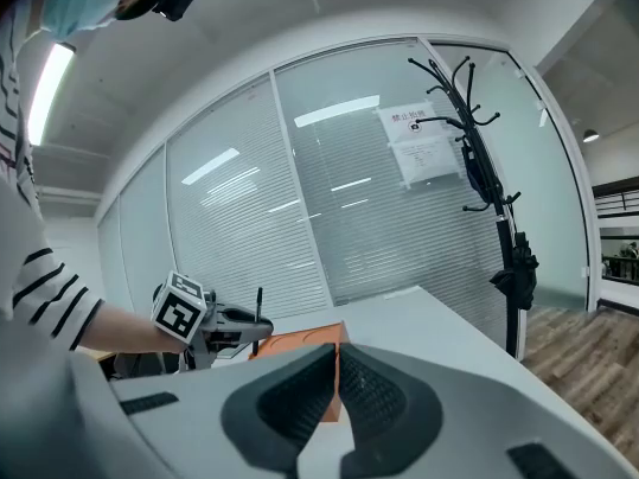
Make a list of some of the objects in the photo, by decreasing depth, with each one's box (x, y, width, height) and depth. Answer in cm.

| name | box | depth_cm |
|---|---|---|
| white paper sign | [378, 102, 83, 83] | 82.1 |
| orange box | [250, 321, 99, 101] | 44.7 |

